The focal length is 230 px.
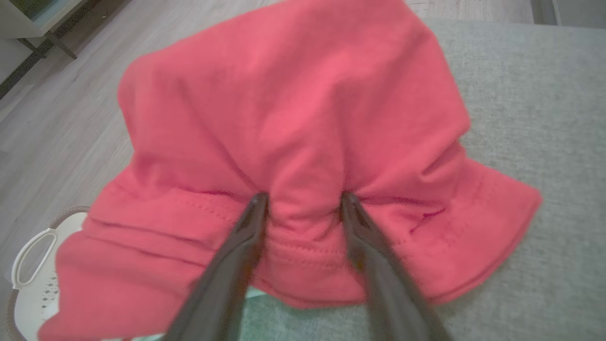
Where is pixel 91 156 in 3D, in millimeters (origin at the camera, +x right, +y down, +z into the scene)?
(-690, -81, 724)

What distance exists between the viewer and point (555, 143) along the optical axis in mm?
110

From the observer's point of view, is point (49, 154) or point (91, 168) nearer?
point (91, 168)

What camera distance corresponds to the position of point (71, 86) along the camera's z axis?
933mm

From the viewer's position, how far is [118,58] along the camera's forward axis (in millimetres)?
946

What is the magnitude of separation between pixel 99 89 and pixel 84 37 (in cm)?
55.1

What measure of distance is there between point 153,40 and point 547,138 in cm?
128.0

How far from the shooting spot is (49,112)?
88.9 centimetres

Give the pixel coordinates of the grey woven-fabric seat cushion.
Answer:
(544, 94)

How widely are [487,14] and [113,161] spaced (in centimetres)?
122.6

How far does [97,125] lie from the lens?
2.569 ft

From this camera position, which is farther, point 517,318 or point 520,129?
point 520,129

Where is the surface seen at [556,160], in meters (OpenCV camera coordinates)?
(0.122, -0.010, 0.106)

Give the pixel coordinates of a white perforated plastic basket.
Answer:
[35, 302]

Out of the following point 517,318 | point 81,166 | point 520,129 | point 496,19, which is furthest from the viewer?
point 81,166

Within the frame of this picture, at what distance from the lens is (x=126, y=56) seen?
941 millimetres

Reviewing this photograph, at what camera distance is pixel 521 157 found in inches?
4.45

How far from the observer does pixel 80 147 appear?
75.3 centimetres
